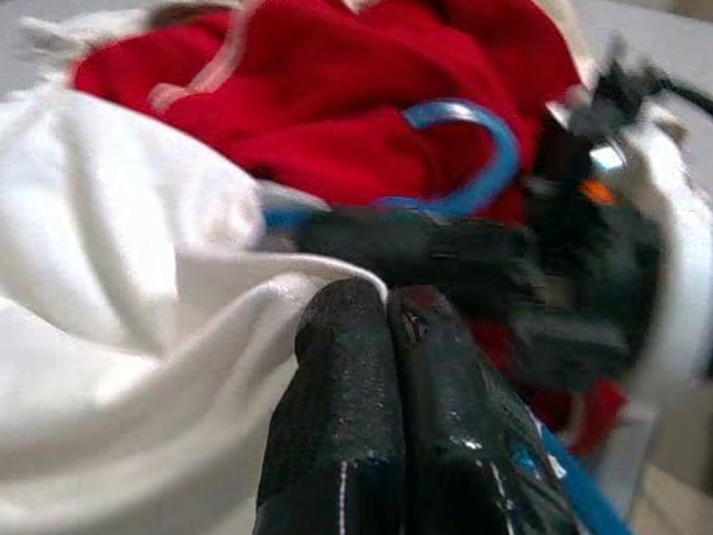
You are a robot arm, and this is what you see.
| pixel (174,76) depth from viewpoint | 11.6 inches |
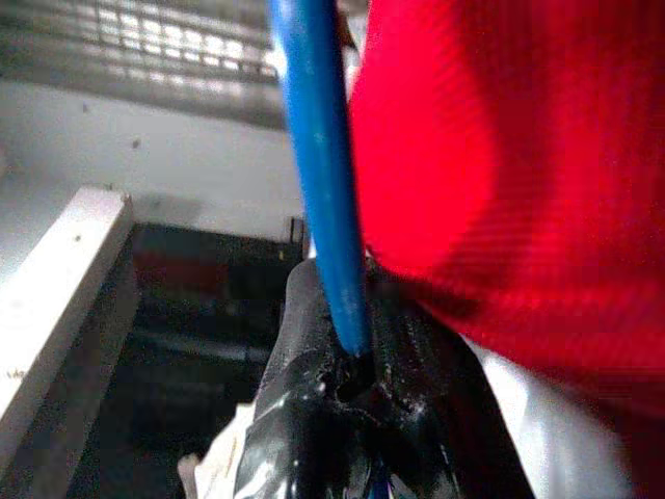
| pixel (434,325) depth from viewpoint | 2.7 inches |
